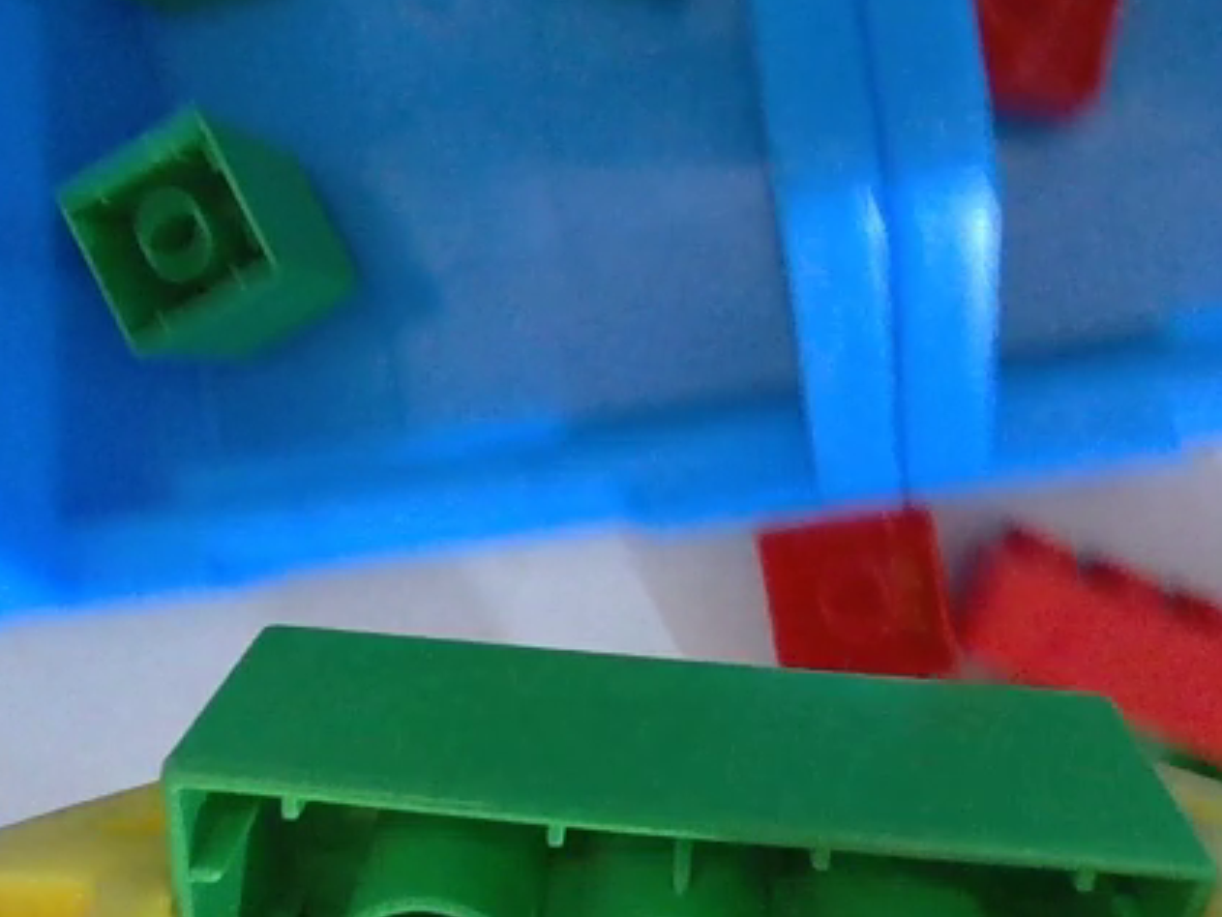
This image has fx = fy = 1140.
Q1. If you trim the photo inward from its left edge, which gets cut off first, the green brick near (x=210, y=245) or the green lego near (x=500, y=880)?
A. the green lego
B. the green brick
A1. B.

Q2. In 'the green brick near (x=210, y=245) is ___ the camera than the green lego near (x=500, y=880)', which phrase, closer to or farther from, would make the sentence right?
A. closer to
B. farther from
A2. B.

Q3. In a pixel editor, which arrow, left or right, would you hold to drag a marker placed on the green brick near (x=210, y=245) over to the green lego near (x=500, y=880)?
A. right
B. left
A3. A.

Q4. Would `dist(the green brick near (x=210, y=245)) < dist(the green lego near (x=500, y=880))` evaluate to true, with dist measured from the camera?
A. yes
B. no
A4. B.

